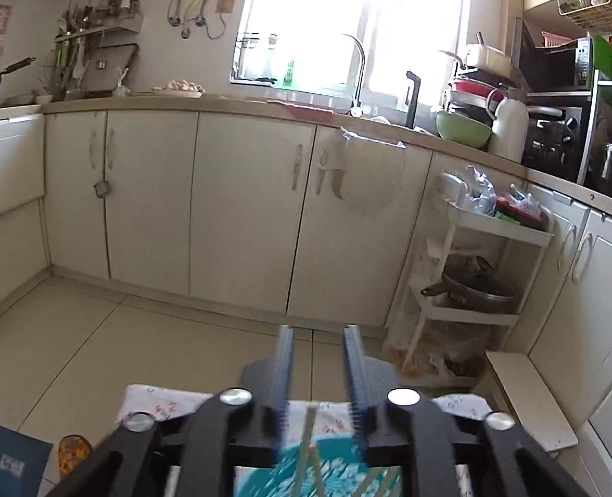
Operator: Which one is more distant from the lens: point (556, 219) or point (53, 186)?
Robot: Point (53, 186).
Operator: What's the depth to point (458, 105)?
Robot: 111.9 cm.
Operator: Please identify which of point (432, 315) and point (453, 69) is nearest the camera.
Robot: Point (432, 315).
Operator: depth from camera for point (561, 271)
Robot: 69.0 cm.
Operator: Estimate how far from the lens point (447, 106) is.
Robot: 123.9 cm.
